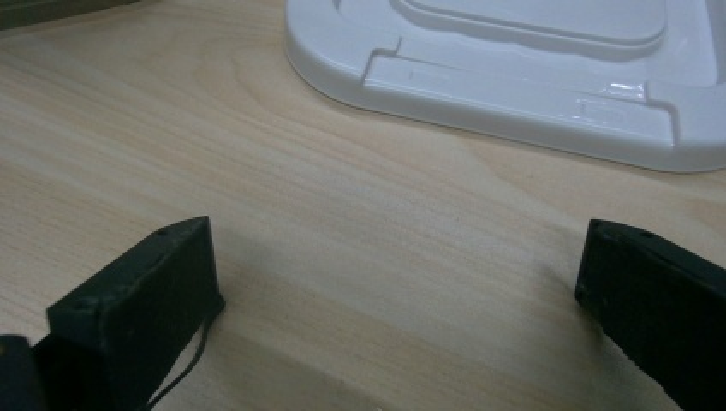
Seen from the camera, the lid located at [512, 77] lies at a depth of 4.7 inches.
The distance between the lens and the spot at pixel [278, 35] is 5.6 inches.
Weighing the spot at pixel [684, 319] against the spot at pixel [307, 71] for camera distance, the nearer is the spot at pixel [684, 319].
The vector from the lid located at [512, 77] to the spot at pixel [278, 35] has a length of 3.4 inches.
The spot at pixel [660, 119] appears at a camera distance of 4.4 inches.
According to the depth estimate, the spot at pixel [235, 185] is 4.4 inches from the camera.
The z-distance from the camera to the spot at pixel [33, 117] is 4.9 inches.
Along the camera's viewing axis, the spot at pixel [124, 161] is 4.6 inches out.
